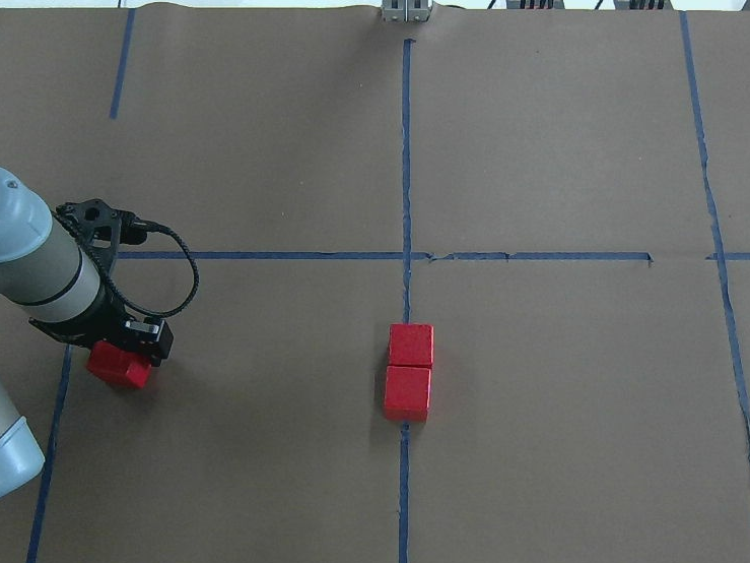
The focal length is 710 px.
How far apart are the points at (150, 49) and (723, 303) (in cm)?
84.5
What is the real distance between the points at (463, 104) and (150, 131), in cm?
42.7
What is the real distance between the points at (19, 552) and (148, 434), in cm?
17.7
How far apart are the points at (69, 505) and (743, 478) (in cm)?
75.5
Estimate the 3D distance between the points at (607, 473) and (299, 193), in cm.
51.9
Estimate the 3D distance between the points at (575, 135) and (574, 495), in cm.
48.8
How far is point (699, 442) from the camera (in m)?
0.819
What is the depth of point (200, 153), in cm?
94.7
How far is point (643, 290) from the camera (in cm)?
88.7
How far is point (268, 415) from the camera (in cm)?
82.3
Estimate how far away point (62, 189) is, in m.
0.931
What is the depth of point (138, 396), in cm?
82.6
